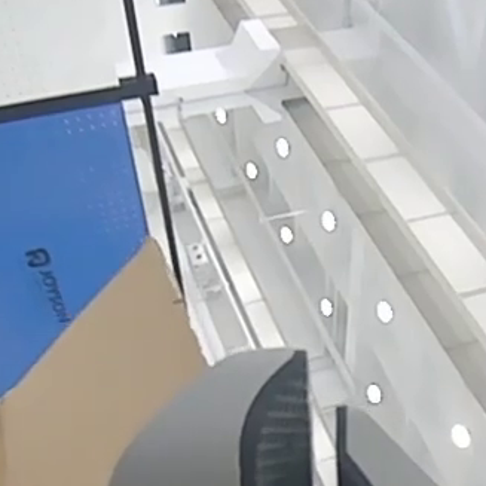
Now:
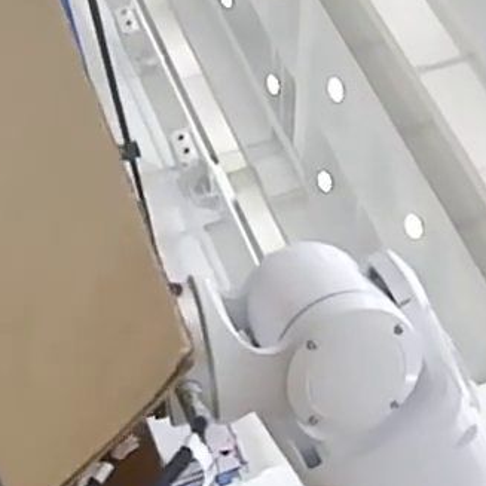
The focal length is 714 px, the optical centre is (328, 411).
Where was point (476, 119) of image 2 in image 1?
out of view
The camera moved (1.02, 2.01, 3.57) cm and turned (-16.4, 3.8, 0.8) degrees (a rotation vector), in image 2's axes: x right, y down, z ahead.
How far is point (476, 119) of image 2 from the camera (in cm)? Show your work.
Match in image 1: out of view, so can't triangulate
Estimated depth: about 747.5 cm
